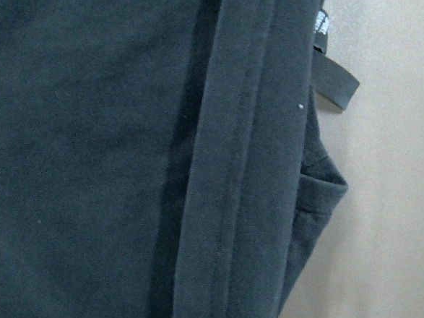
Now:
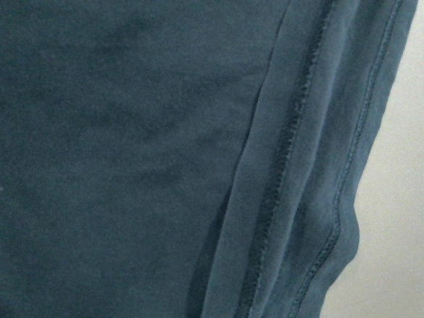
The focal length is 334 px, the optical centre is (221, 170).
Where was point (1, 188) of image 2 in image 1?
[39, 221]
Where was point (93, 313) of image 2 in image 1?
out of view
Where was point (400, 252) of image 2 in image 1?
out of view
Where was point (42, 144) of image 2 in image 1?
[69, 176]
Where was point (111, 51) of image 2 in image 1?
[116, 81]
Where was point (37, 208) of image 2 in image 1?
[73, 234]
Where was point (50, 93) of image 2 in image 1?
[69, 129]
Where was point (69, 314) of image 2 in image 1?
out of view
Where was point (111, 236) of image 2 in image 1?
[144, 251]
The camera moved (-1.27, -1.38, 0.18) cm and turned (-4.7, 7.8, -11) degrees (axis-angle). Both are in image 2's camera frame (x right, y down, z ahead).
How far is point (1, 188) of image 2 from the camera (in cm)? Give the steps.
Same point in image 1: (39, 221)
Lens distortion: small
Corrected for the turn = (39, 221) rotated by (4.7, -7.8, 11) degrees = (-28, 154)
Shift in y = 154 - 188 = -34 px
Pixels from centre = 154 - 170 = -16 px
Depth = (focal length * move down - pixels from centre * move ahead) / shift = (334 * (-1.38) - (-16) * 0.18) / (-34) = (-460.92 - (-2.88)) / (-34) = -458.04 / (-34) = 13.5 cm
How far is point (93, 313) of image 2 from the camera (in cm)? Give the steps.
Same point in image 1: out of view, so can't triangulate
Depth ~ 14.5 cm
